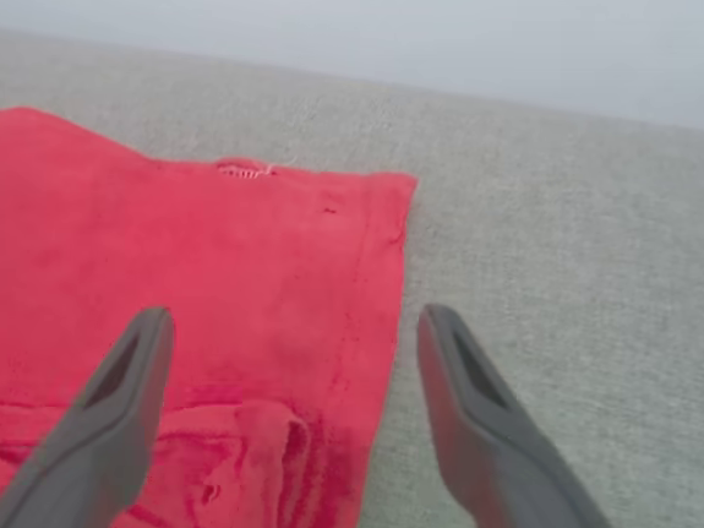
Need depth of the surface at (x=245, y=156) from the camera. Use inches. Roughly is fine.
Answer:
Approx. 11 in
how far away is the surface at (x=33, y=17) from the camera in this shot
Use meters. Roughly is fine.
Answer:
Approx. 0.50 m
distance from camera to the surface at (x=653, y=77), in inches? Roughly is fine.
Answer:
Approx. 18 in
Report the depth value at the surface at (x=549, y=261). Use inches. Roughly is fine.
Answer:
Approx. 10 in
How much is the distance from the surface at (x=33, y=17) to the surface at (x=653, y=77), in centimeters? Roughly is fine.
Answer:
Approx. 51 cm
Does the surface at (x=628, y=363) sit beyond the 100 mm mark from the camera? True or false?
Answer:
True
